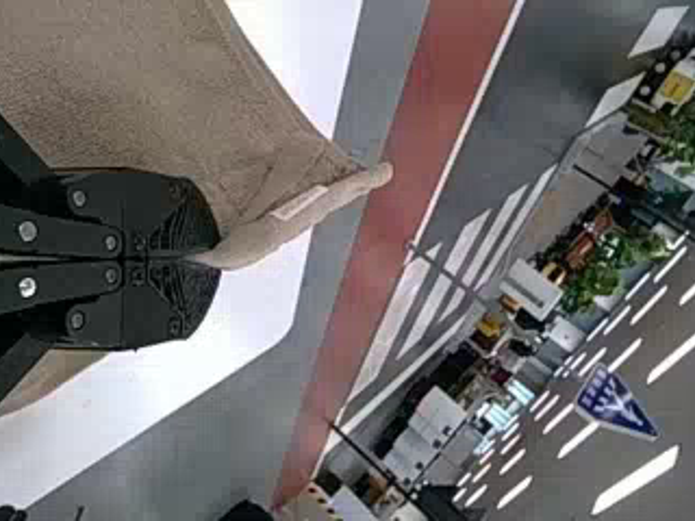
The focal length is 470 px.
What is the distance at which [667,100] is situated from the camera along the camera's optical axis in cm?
696.4

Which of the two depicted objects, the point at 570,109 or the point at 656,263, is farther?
the point at 656,263

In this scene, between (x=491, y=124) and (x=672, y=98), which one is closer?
(x=491, y=124)

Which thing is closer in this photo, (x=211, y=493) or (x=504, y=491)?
(x=211, y=493)

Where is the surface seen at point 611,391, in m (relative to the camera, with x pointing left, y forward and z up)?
(-1.639, 2.808, -0.817)

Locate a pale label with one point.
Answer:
[300,202]

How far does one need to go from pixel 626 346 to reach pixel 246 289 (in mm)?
9538

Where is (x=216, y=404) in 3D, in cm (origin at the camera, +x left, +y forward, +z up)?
(85.0, 312.1, -94.1)

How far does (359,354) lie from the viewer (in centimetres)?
464.7

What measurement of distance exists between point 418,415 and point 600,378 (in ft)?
19.592

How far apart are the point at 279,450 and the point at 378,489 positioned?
178.11 inches

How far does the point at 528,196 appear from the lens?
19.008ft

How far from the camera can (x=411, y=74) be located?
2.315 m

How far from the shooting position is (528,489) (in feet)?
23.264

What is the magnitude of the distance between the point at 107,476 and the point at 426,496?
297.5cm

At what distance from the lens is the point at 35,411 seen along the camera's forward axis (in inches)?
19.21

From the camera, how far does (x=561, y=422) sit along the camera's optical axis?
8.216 m

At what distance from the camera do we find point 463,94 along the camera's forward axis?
284.2 cm
